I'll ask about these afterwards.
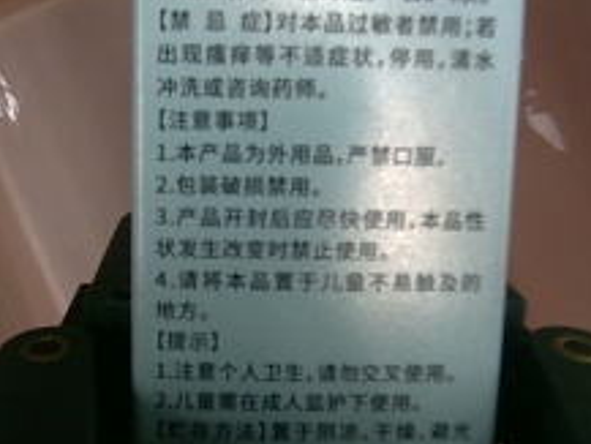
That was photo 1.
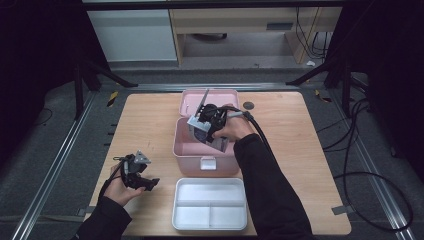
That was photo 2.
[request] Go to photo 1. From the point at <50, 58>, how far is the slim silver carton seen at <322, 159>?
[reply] Straight line: 17.9 cm.
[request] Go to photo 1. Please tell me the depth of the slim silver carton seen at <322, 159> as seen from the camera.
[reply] Maybe 6.5 cm.
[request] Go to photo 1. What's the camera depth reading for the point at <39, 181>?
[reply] Approximately 20.9 cm.
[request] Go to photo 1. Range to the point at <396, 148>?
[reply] Looks like 6.6 cm.
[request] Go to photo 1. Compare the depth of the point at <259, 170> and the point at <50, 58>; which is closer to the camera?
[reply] The point at <259, 170>.
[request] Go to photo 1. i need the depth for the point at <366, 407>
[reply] Around 6.8 cm.
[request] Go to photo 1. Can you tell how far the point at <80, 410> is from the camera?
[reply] Roughly 5.8 cm from the viewpoint.
